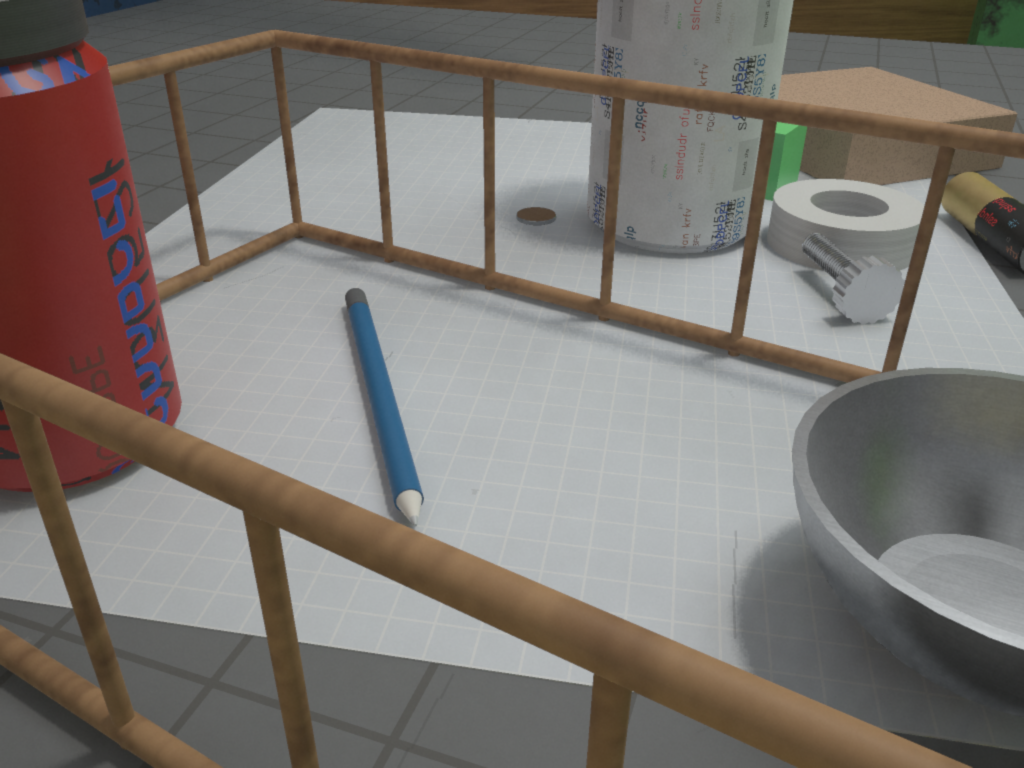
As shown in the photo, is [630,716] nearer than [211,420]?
Yes

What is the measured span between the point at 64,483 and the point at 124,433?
0.454ft

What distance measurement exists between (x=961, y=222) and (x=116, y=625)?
377mm

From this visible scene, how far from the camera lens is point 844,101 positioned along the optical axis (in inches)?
19.07

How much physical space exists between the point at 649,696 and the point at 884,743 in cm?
2.1

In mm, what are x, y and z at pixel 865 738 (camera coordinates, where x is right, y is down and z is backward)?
(31, 31, -79)

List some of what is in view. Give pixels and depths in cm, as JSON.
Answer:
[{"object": "pen", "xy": [385, 409], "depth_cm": 26.5}, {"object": "bolt", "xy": [857, 281], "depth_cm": 31.9}]

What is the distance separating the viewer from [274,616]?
0.399ft

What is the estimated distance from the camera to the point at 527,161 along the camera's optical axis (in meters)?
0.489

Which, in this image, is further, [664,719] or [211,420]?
[211,420]

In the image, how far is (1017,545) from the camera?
22.1 centimetres

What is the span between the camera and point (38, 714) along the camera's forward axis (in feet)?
0.602

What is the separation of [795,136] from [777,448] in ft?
0.750

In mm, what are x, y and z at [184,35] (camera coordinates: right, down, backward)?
(-283, -301, -781)

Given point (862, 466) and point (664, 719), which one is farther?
point (862, 466)

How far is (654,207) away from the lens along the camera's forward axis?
0.370 metres

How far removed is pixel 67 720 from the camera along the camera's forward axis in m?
0.182

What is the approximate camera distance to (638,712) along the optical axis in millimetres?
185
